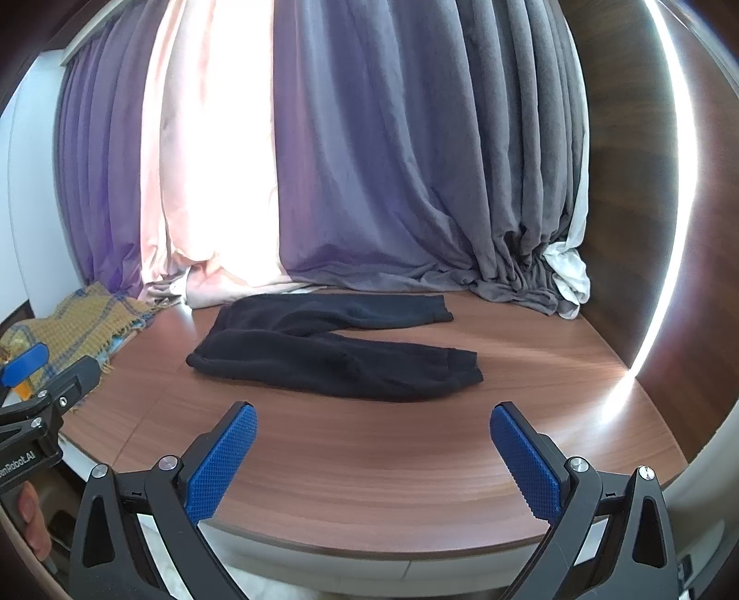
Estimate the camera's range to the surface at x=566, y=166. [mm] Somewhere near 450 mm.
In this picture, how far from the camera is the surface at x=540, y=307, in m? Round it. Around 0.62 m.
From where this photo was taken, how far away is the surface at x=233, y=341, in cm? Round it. That's 49 cm.
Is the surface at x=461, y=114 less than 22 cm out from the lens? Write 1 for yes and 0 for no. 0
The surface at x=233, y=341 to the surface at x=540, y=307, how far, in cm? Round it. About 70 cm, straight-line.
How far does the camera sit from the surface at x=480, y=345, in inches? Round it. Estimated at 20 in.
